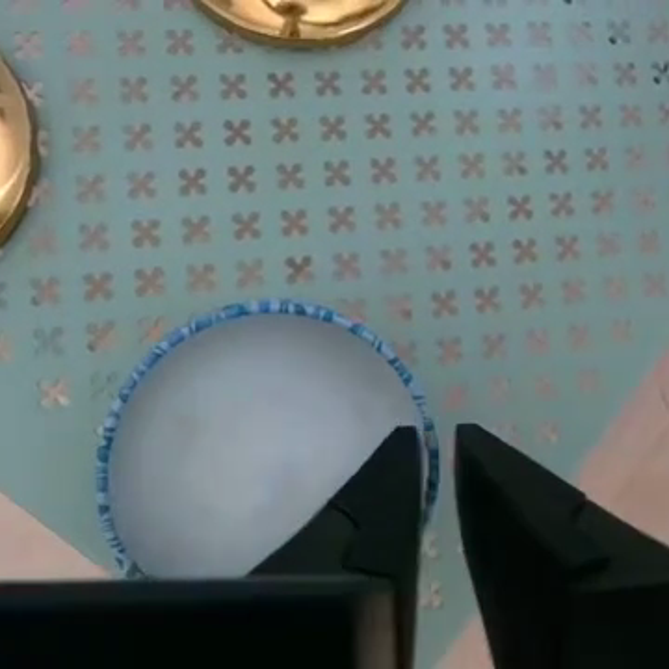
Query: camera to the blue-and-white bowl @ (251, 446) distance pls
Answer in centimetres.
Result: 13.3
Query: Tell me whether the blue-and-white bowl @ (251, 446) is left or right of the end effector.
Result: left
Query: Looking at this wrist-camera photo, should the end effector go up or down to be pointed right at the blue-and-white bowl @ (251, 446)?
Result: down
